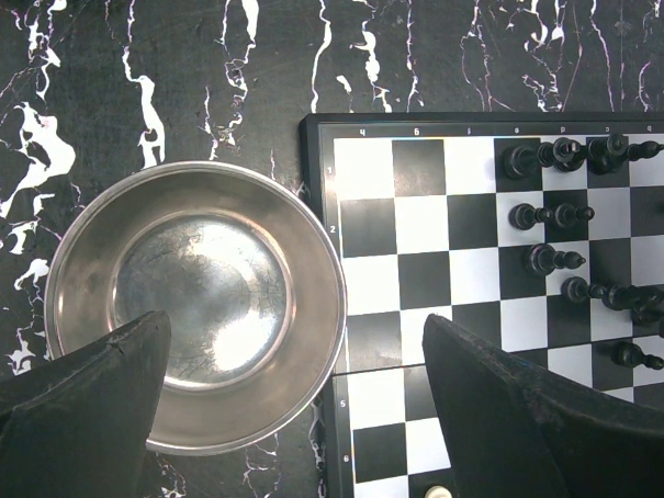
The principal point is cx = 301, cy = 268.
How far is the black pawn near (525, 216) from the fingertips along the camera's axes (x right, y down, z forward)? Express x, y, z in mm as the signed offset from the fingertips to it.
(131, -47, 125)

